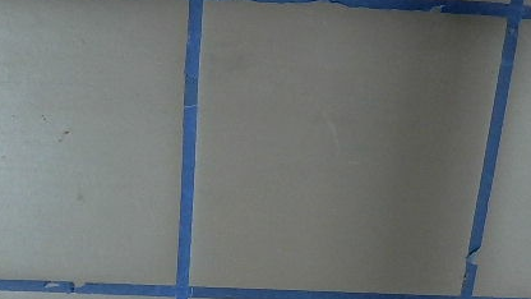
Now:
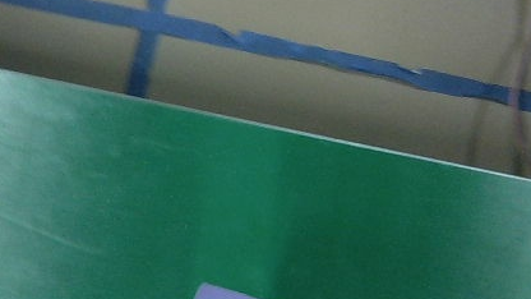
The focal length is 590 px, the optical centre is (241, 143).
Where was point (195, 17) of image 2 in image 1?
out of view
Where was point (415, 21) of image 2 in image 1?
out of view
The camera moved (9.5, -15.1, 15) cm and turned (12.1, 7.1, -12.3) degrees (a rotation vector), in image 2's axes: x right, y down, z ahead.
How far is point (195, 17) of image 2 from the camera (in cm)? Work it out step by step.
Same point in image 1: out of view, so can't triangulate
Estimated depth: about 29.6 cm
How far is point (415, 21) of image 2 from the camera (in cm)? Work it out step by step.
Same point in image 1: out of view, so can't triangulate
Estimated depth: about 31.1 cm
